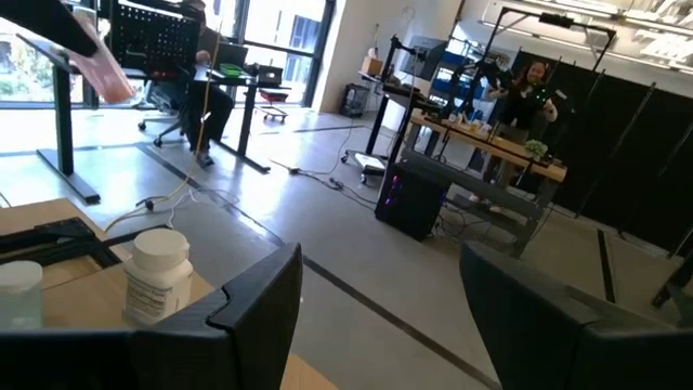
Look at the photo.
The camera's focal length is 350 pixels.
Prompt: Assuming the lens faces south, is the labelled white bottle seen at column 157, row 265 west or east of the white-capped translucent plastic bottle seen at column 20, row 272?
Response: west

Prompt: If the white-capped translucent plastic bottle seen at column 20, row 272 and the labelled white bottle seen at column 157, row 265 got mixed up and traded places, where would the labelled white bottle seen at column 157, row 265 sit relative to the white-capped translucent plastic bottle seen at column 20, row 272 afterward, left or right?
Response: left

